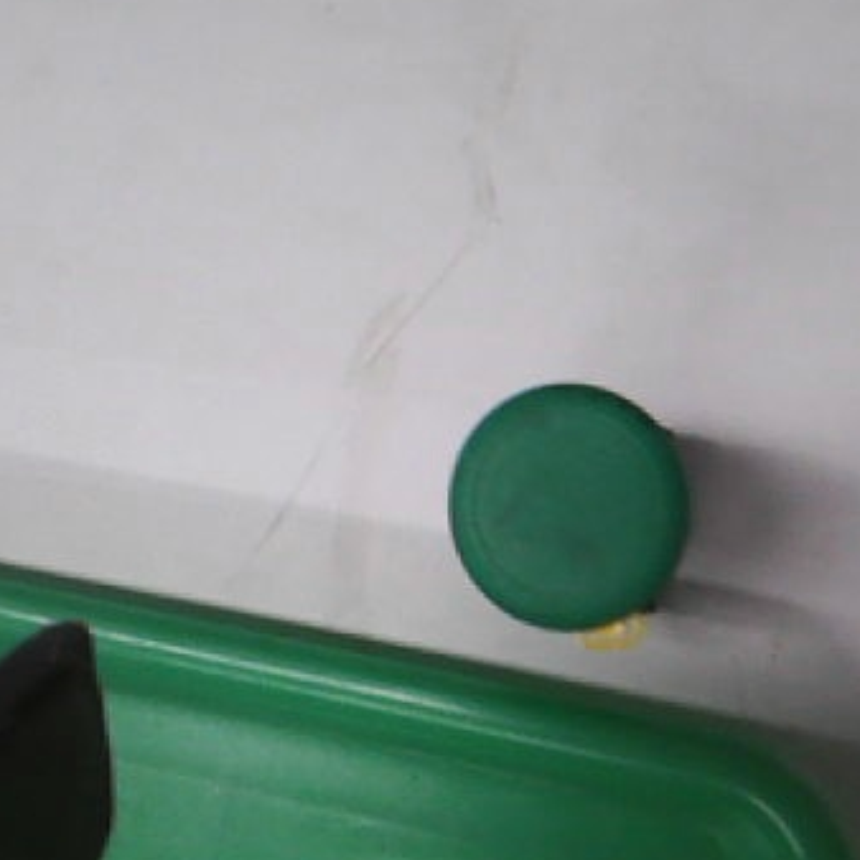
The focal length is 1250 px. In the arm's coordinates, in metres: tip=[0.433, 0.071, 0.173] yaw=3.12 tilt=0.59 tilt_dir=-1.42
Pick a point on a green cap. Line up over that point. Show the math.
Green cap: pixel (573, 505)
Where the gripper would land: (607, 666)
Offset right in the image ≈ -0.001 m
Offset up in the image ≈ 0.026 m
Image right, in the arm's axes = (cos(yaw), sin(yaw)) = (cos(3.12), sin(3.12)) = (-1.000, 0.022)
Image up, in the arm's axes = (-sin(yaw), cos(yaw)) = (-0.022, -1.000)
Move = offset right * image right + offset up * image up = -0.001 * (-1.000, 0.022) + 0.026 * (-0.022, -1.000) = (0.000, -0.026) m
Goal = tip + move = (0.433, 0.071) + (0.000, -0.026) = (0.433, 0.045) m
Length of the move = sqrt(0.000^2 + (-0.026)^2) = 0.026 m
Lined up already (within 0.02 m)? 0.026 >= 0.02, so no
